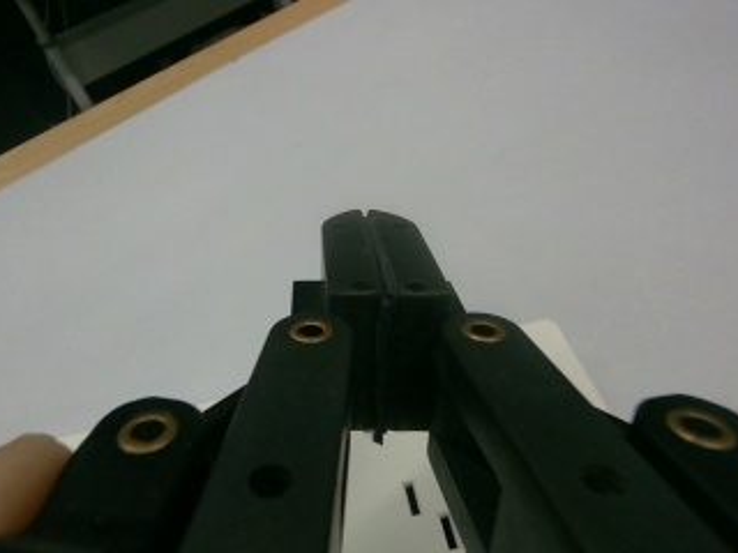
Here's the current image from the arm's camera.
Which has the larger depth value, point column 266, row 176 or point column 14, row 374?
point column 266, row 176

Could you check which is nearer to the camera, point column 586, row 309 or point column 114, row 240?
point column 586, row 309

How far does the camera sit from point column 600, row 171? Measure in centimetres.
around 23.2 centimetres

How far away does point column 427, row 49 sit from the point where this was shot? Measure in centimetres.
around 34.0 centimetres

Distance of point column 114, row 240 relative to point column 427, row 49? Measure in centimetres.
around 23.5 centimetres

Say the depth of point column 577, row 279. Measure in centimetres.
around 19.4 centimetres

